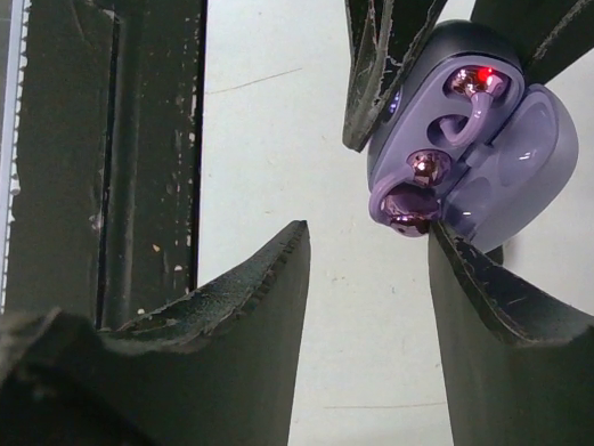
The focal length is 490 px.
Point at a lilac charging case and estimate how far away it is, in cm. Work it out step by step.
Pixel: (512, 171)
Opposite edges: (400, 92), (563, 186)
Size in the image = √((563 - 400)² + (186 - 92)²) = 188 px
Actual size ≈ 5.0 cm
Depth = focal length · actual size / size in the image = 490 · 5.0 / 188 = 13.0 cm
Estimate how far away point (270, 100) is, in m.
0.378
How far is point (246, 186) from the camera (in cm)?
36.9
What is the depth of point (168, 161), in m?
0.358
